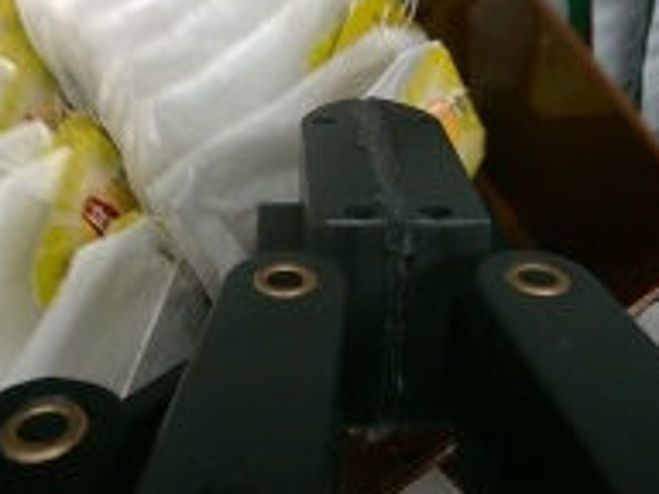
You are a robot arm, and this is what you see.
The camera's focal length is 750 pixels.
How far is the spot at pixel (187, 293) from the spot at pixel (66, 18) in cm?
4.7
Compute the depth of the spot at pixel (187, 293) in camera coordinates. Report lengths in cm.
12.1
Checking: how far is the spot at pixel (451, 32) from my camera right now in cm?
13.1
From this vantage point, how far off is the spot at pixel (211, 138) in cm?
11.4
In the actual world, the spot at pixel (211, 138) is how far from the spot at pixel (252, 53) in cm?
1.6
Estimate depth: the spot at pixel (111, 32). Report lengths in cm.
11.3
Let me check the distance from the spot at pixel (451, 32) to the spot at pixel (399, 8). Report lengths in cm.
1.0
